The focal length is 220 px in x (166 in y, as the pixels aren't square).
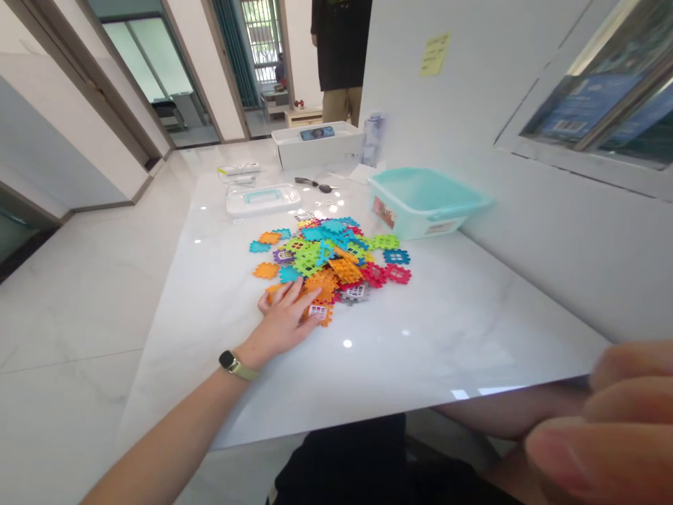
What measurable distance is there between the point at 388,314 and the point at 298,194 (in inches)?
21.41

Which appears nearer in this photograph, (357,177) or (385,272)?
(385,272)

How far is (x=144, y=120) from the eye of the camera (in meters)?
2.430

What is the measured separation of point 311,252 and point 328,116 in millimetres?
1818

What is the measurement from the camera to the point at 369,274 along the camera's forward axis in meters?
0.428

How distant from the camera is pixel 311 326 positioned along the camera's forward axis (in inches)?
13.54

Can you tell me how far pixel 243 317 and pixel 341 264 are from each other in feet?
0.732

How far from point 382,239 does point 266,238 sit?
28.8 centimetres

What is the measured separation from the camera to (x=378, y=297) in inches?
16.54

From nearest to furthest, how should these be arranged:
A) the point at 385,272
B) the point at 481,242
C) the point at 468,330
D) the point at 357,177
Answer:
the point at 468,330, the point at 385,272, the point at 481,242, the point at 357,177

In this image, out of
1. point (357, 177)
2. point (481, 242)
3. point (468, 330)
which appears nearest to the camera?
point (468, 330)

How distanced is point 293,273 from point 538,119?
52.3 cm

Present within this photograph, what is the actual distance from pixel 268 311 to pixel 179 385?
0.648 feet

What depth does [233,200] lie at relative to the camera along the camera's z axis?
68.1cm

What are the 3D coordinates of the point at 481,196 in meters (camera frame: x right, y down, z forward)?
(0.285, -0.151, 0.495)

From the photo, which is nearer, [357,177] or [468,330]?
[468,330]

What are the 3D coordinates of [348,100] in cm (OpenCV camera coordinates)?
(7.4, -138.5, 152.5)

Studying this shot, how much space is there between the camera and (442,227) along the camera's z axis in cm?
53.3

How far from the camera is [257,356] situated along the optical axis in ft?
0.932

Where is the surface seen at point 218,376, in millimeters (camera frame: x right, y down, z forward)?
(-155, 216, 264)

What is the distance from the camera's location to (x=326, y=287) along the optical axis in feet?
1.304

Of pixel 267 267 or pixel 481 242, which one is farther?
pixel 481 242

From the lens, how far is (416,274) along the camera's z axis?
0.472m
